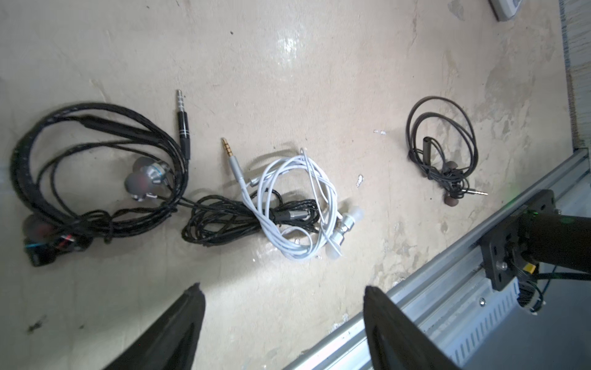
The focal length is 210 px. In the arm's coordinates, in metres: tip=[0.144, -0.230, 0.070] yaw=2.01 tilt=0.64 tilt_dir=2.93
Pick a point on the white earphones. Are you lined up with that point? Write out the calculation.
White earphones: at (267, 227)
Spot straight below the gripper: (253, 257)
Offset right in the image ≈ 0.003 m
Offset up in the image ≈ 0.024 m
Image right, in the arm's axes = (cos(yaw), sin(yaw)) = (cos(2.01), sin(2.01)) = (-0.425, 0.905)
Image up, in the arm's axes = (-sin(yaw), cos(yaw)) = (-0.905, -0.425)
Move = offset right × image right + offset up × image up = 0.003 × (-0.425, 0.905) + 0.024 × (-0.905, -0.425) = (-0.023, -0.007) m
Target = tip + move = (0.144, -0.230) + (-0.023, -0.007) = (0.121, -0.237) m
Distance to move = √((-0.023)² + (-0.007)²) = 0.024 m
Lined up (within 0.02 m)? 0.024 ≥ 0.02, so no
